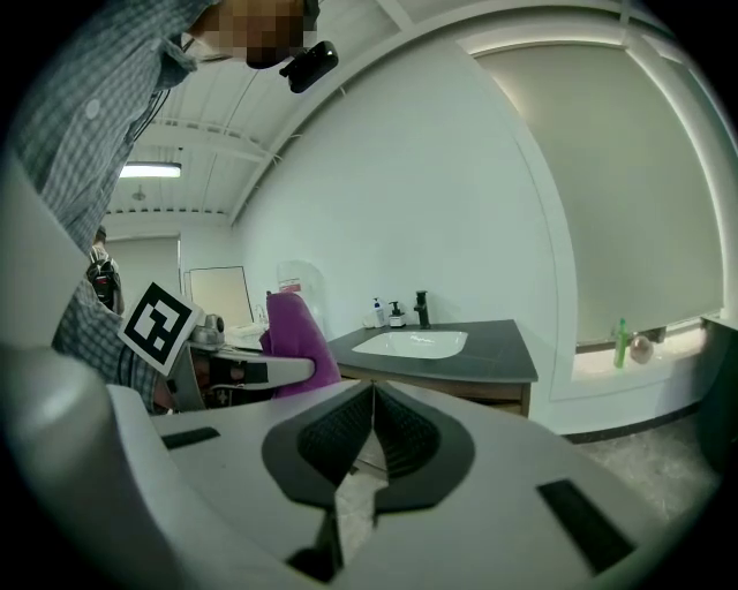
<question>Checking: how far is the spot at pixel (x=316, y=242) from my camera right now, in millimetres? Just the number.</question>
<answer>1327</answer>
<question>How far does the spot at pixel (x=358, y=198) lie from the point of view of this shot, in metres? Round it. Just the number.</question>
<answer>1.05</answer>
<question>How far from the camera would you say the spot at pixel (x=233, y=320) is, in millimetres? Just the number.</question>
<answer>2278</answer>
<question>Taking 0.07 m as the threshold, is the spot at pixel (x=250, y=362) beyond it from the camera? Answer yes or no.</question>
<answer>Yes</answer>
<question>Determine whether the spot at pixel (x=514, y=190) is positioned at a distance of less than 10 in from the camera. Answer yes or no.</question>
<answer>No</answer>
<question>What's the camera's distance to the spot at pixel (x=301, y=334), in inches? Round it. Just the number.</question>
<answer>7</answer>
